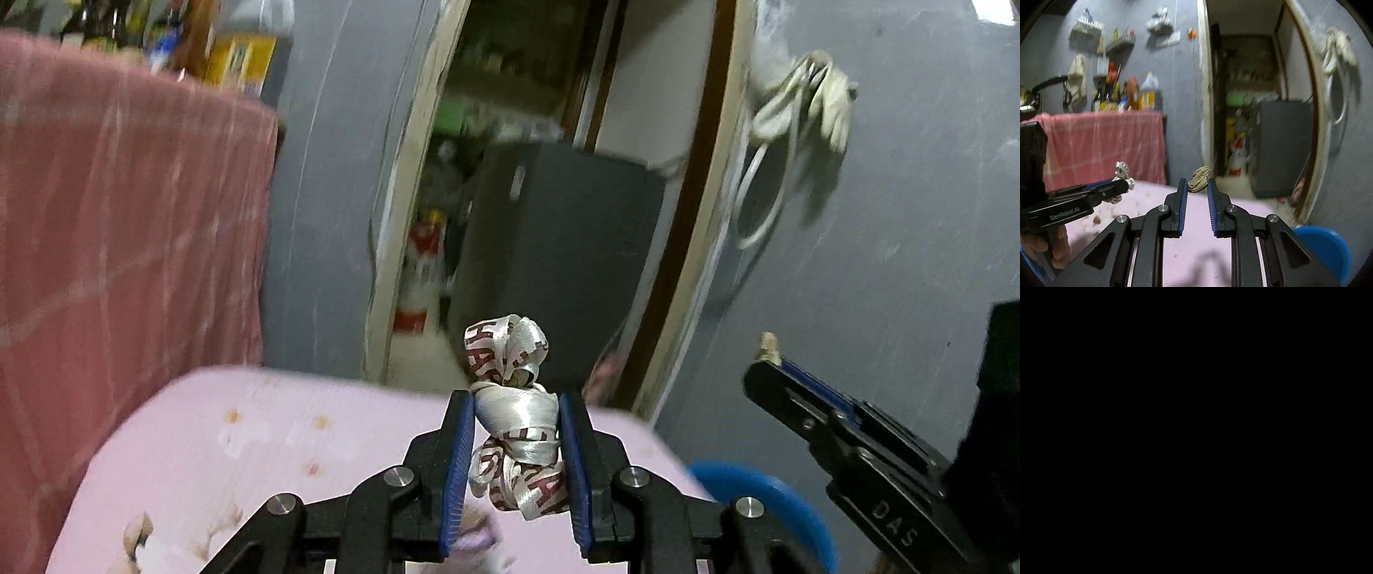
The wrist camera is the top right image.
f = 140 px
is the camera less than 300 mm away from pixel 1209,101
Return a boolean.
False
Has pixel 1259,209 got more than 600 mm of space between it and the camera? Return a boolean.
False
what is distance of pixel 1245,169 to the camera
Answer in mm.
Roughly 1575 mm.
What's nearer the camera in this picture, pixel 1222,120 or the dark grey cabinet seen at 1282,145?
The dark grey cabinet seen at 1282,145.
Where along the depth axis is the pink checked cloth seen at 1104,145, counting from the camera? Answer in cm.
Roughly 36.7 cm.
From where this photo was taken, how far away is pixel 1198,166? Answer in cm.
Roughly 76.7 cm.
